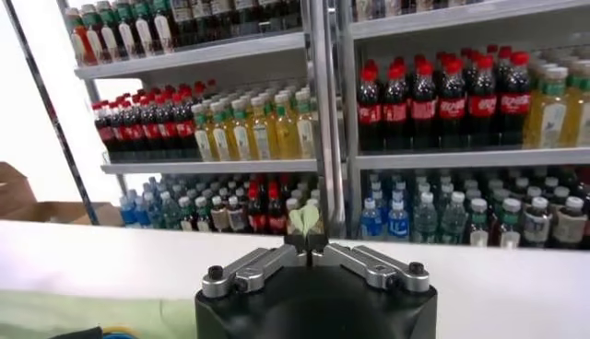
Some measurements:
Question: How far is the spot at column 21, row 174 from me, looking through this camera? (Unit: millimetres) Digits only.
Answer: 2148

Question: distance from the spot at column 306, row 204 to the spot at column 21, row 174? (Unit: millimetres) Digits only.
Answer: 2279

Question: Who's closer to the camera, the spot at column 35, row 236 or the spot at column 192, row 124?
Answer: spot at column 35, row 236

